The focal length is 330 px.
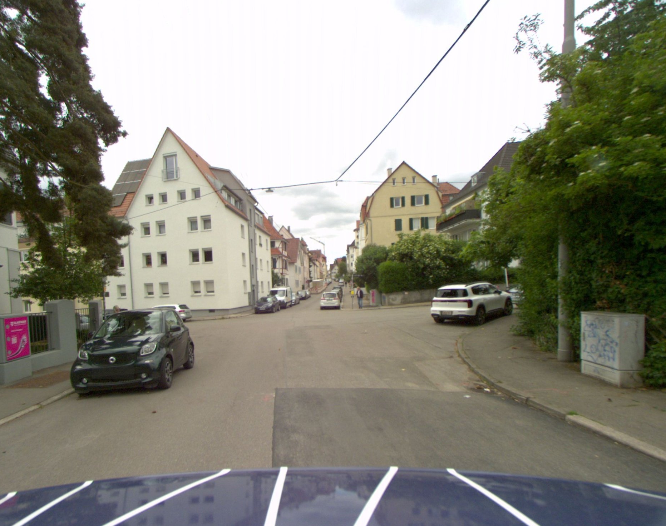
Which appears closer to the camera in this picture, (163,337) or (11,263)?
(163,337)

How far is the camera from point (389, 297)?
27.7 m

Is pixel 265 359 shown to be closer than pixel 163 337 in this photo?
No

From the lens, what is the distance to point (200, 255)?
2747cm

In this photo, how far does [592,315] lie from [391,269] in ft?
68.9

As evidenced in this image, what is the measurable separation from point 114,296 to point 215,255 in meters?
11.4

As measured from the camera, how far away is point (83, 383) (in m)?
4.76

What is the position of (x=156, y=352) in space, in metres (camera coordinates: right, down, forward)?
(-3.25, 1.62, 5.37)

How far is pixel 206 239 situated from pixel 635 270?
26.9 metres

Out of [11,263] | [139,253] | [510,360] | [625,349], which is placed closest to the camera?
[625,349]

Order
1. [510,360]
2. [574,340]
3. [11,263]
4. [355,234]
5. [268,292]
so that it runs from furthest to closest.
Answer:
[355,234] → [268,292] → [11,263] → [510,360] → [574,340]

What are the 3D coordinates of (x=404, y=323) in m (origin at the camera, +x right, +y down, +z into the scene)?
(3.20, 2.88, 15.76)

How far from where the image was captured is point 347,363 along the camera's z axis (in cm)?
797

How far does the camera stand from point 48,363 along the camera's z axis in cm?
705

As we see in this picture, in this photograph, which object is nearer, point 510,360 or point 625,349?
point 625,349

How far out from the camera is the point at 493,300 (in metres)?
14.7

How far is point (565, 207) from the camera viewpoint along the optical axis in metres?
5.74

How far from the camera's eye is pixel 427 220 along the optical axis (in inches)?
1870

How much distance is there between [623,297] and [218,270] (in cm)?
2584

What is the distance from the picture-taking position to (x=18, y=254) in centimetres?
1305

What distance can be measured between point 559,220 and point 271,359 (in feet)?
22.3

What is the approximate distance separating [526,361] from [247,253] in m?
28.8

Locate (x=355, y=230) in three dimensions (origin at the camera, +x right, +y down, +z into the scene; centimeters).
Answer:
(409, -675, 7298)
